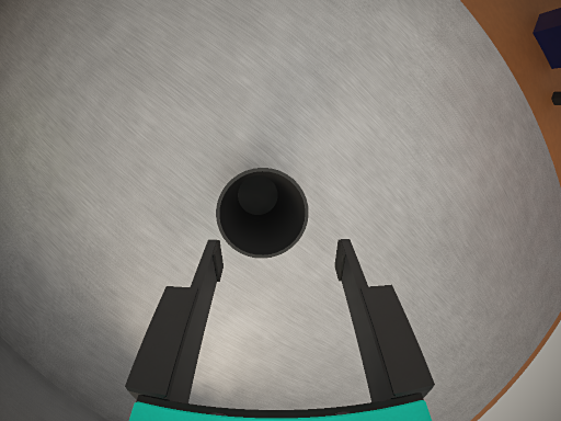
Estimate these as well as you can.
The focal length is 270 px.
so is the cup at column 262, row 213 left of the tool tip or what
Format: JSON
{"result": true}

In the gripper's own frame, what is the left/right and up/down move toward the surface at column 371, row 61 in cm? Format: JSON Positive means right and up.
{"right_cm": 12.4, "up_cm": 12.6}

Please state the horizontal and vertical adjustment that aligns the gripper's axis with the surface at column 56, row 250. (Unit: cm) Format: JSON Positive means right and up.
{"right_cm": -33.6, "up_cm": -10.3}

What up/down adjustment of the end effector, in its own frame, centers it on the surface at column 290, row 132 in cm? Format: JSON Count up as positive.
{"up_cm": 3.0}

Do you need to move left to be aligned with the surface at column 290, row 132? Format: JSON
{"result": false}

